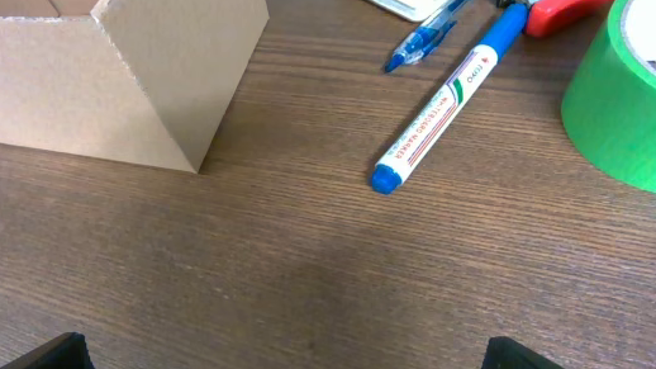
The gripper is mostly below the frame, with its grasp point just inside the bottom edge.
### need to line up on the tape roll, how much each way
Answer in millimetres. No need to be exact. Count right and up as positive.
(137, 38)

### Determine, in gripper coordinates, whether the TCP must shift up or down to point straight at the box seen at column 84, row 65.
up

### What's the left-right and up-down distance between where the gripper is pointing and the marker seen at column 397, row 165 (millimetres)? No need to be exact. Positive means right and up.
(51, 6)

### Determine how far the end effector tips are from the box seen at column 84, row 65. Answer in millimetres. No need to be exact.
147

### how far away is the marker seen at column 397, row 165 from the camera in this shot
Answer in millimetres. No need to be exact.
195

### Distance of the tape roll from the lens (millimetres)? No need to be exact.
164

